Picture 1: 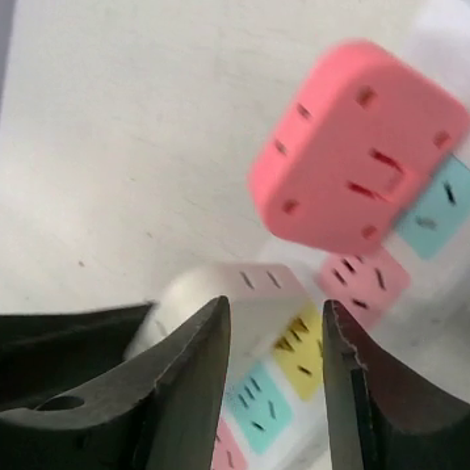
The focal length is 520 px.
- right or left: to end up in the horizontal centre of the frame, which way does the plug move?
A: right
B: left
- B
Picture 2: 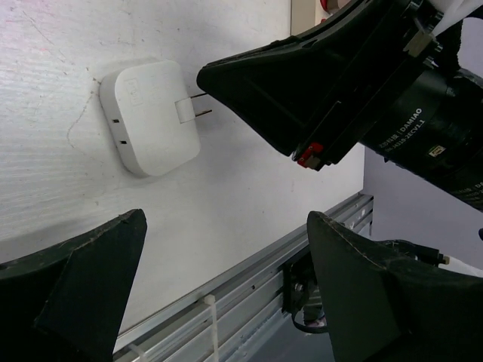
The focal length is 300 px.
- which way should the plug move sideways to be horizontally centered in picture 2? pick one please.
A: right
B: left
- A
